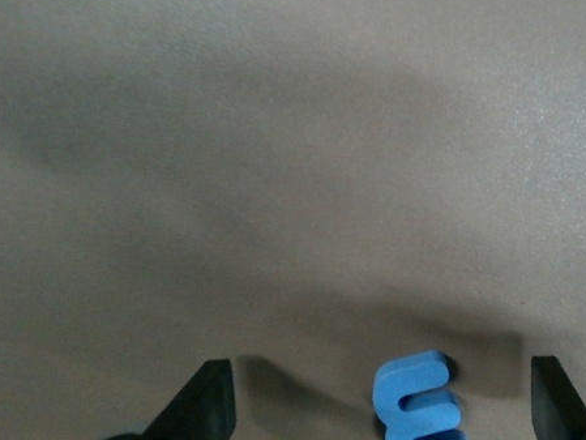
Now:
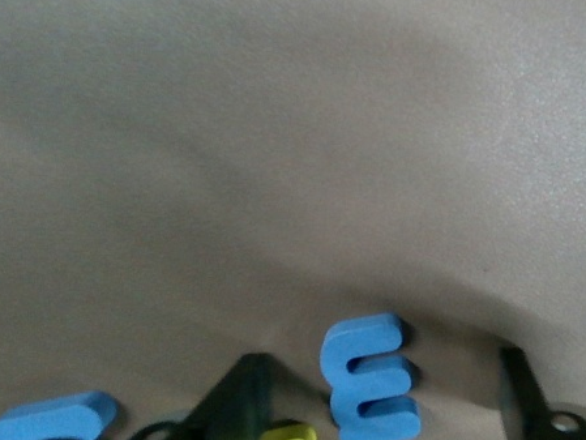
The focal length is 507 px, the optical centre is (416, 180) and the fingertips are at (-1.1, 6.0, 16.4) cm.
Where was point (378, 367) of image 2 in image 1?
[428, 402]
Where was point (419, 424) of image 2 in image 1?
out of view
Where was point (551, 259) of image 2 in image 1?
[583, 288]
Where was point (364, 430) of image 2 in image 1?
out of view
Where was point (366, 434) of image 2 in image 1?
out of view
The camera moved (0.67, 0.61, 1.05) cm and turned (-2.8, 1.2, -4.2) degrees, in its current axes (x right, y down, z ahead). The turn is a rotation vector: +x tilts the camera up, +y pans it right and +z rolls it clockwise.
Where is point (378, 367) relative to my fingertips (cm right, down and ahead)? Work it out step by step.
In image 1: (428, 402)
Lens distortion: small
Corrected for the turn = (428, 402) rotated by (2.8, -1.2, 4.2) degrees = (402, 373)
Disparity in x = 402 - 378 = 24 px
Pixels from centre = 402 - 416 = -14 px
Depth = (focal length * move right - pixels from centre * move ahead) / disparity = (507 * 0.67 - (-14) * 1.05) / 24 = (339.69 - (-14.7)) / 24 = 354.39 / 24 = 14.8 cm
Right of the camera = (x - centre x) * depth / focal length = (378 - 416) * 14.8 / 507 = -1.1 cm
Down from the camera = (y - centre y) * depth / focal length = (367 - 180) * 14.8 / 507 = 5.5 cm
From the fingertips = (right, down, depth) - fingertips = (-1.1, 5.5, 14.8) - (-1.1, 6.0, 16.4) = (0.0, -0.5, -1.6) cm
Would the fingertips close on that exact spot? yes
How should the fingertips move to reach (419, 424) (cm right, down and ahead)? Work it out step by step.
In image 1: out of view, so can't triangulate
Estimated depth ~ 14.5 cm
Right of the camera = (x - centre x) * depth / focal length = (419 - 416) * 14.5 / 507 = 0.1 cm
Down from the camera = (y - centre y) * depth / focal length = (424 - 180) * 14.5 / 507 = 7.0 cm
From the fingertips = (right, down, depth) - fingertips = (0.1, 7.0, 14.5) - (-1.1, 6.0, 16.4) = (1.2, 1.0, -1.9) cm
Would the fingertips close on that exact spot? yes
